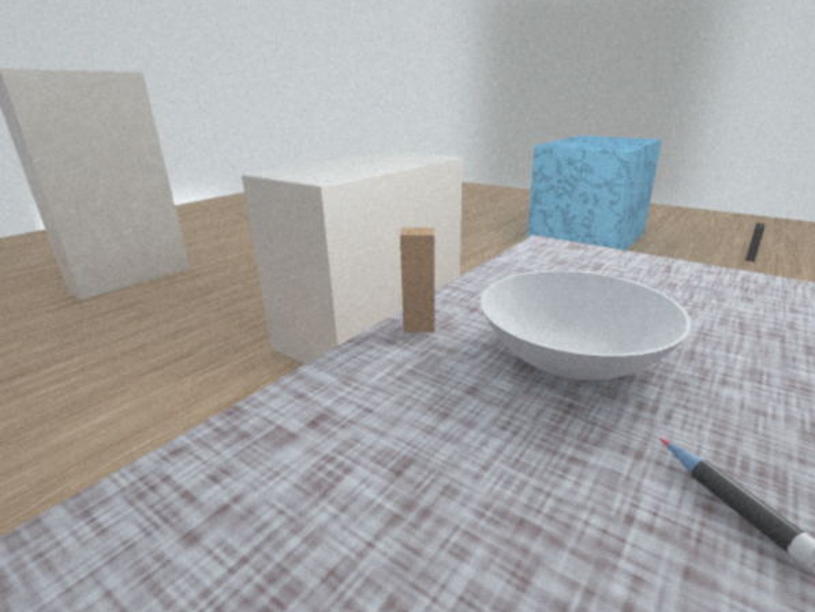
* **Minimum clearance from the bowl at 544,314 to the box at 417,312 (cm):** 4.7
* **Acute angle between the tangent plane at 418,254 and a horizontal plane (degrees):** 90
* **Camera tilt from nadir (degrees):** 65
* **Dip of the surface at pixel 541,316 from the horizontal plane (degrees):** 40
